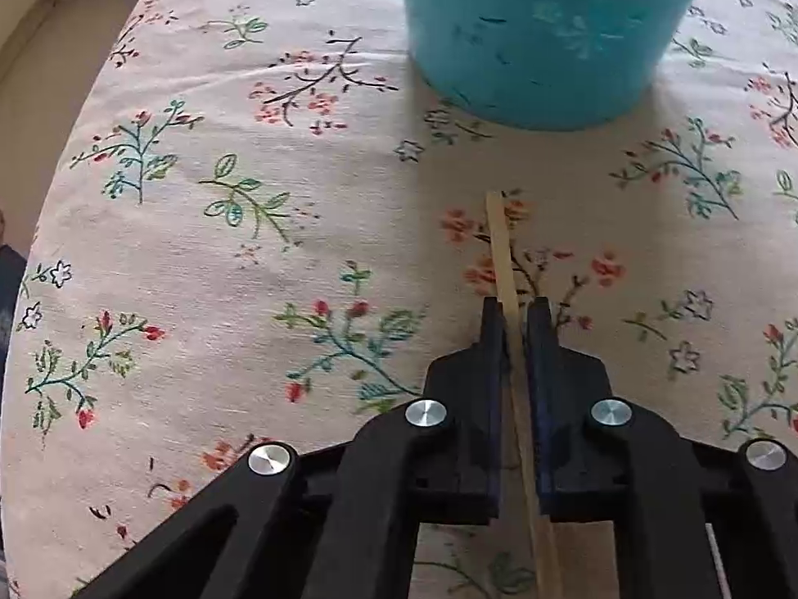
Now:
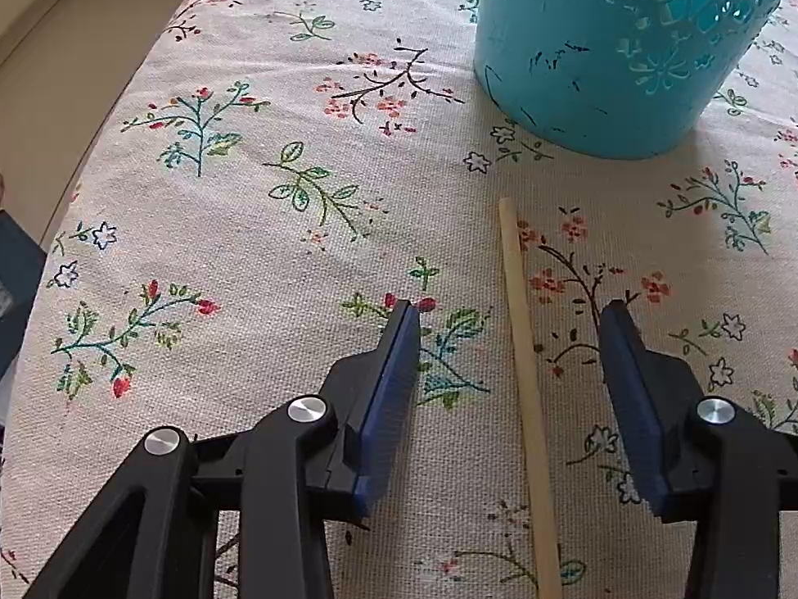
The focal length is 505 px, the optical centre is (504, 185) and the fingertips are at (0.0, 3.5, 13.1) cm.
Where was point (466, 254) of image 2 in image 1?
[398, 251]
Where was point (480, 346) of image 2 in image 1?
[415, 348]
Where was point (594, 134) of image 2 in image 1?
[533, 107]
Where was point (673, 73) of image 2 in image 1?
[605, 33]
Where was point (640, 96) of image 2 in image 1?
[574, 61]
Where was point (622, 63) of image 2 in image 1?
[545, 29]
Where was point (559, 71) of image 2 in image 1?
[481, 46]
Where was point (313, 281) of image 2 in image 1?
[247, 296]
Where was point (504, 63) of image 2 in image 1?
[429, 44]
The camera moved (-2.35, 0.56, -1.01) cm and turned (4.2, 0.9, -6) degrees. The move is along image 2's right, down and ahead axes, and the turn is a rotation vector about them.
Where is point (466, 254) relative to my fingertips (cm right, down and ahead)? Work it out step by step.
Match in image 1: (398, 251)
Lens distortion: small
With the camera's turn undone = (398, 251) rotated by (-4.2, -0.9, 6) degrees = (380, 277)
Shift in x = 380 - 466 = -86 px
Pixels from centre = 380 - 504 = -124 px
Depth = (focal length * move right - pixels from centre * move ahead) / shift = (505 * (-2.35) - (-124) * (-1.01)) / (-86) = (-1186.75 - 125.24) / (-86) = -1311.99 / (-86) = 15.3 cm
Right of the camera = (x - centre x) * depth / focal length = (466 - 504) * 15.3 / 505 = -1.2 cm
Down from the camera = (y - centre y) * depth / focal length = (254 - 185) * 15.3 / 505 = 2.1 cm
From the fingertips = (right, down, depth) - fingertips = (-1.2, 2.1, 15.3) - (0.0, 3.5, 13.1) = (-1.2, -1.4, 2.2) cm
Would closing now pinch that exact spot? no
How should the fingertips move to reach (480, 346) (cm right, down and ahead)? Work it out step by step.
Match in image 1: (415, 348)
Lens distortion: small
With the camera's turn undone = (415, 348) rotated by (-4.2, -0.9, 6) degrees = (385, 379)
Shift in x = 385 - 480 = -95 px
Pixels from centre = 385 - 504 = -119 px
Depth = (focal length * move right - pixels from centre * move ahead) / shift = (505 * (-2.35) - (-119) * (-1.01)) / (-95) = (-1186.75 - 120.19) / (-95) = -1306.94 / (-95) = 13.8 cm
Right of the camera = (x - centre x) * depth / focal length = (480 - 504) * 13.8 / 505 = -0.7 cm
Down from the camera = (y - centre y) * depth / focal length = (346 - 185) * 13.8 / 505 = 4.4 cm
From the fingertips = (right, down, depth) - fingertips = (-0.7, 4.4, 13.8) - (0.0, 3.5, 13.1) = (-0.7, 0.9, 0.7) cm
Would closing now pinch that exact spot? maybe
